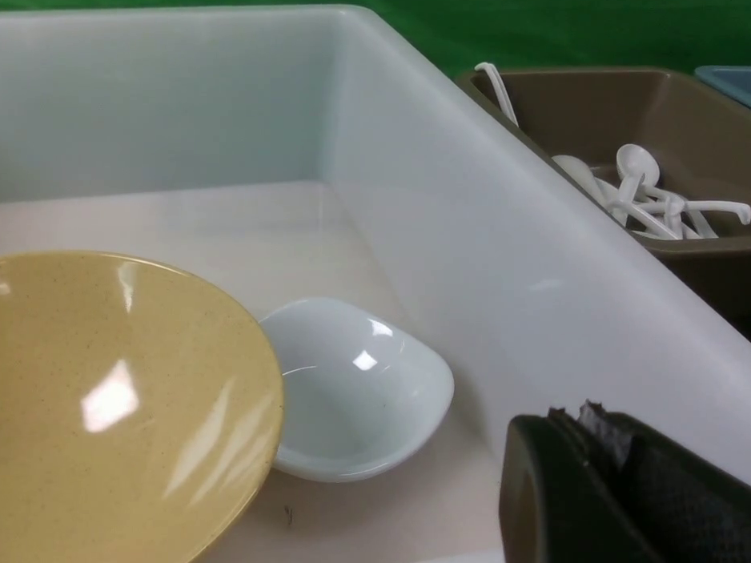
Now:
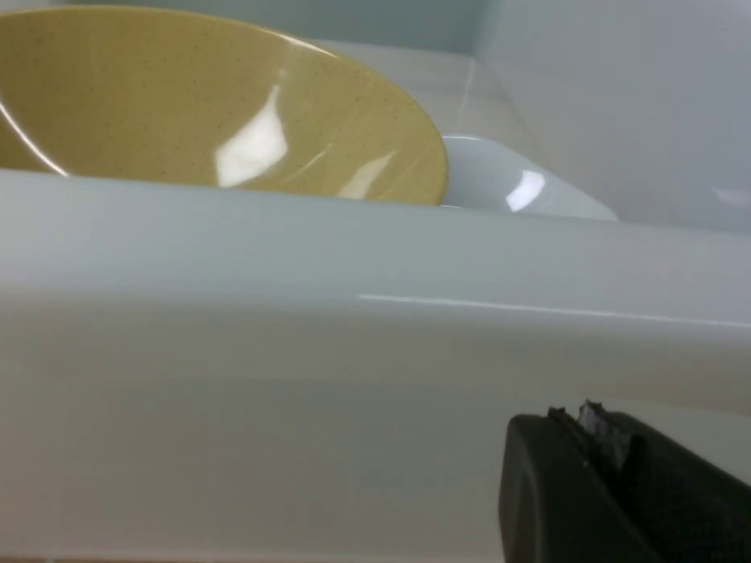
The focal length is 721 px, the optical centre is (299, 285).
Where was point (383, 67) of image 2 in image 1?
[241, 211]
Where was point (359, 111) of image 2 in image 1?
[211, 320]
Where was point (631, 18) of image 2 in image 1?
[435, 175]
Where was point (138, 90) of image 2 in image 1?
[5, 333]
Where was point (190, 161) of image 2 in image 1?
[65, 387]
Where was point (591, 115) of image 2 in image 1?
[421, 253]
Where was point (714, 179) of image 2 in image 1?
[517, 331]
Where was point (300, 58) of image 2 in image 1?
[152, 274]
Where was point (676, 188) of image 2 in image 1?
[492, 332]
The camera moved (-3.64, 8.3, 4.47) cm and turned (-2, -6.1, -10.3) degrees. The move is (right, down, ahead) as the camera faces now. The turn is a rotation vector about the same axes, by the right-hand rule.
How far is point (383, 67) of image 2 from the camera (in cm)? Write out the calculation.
Match in image 1: (241, 211)
Lens distortion: small
With the camera's turn undone = (241, 211) rotated by (2, 6.1, 10.3) degrees = (334, 183)
Parallax in y = 183 - 67 = 116 px
Pixels from centre = 183 - 285 = -102 px
Depth = (focal length · move down - pixels from centre · move ahead) / parallax = (721 · 8.3 - (-102) · 4.47) / 116 = (5984.3 - (-455.94)) / 116 = 6440.24 / 116 = 55.5 cm
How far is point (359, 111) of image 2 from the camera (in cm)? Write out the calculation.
Match in image 1: (211, 320)
Lens distortion: small
With the camera's turn undone = (211, 320) rotated by (2, 6.1, 10.3) degrees = (285, 285)
Parallax in y = 285 - 111 = 174 px
Pixels from centre = 285 - 285 = 0 px
Depth = (focal length · move down - pixels from centre · move ahead) / parallax = (721 · 8.3 - 0 · 4.47) / 174 = (5984.3 - 0) / 174 = 5984.3 / 174 = 34.4 cm
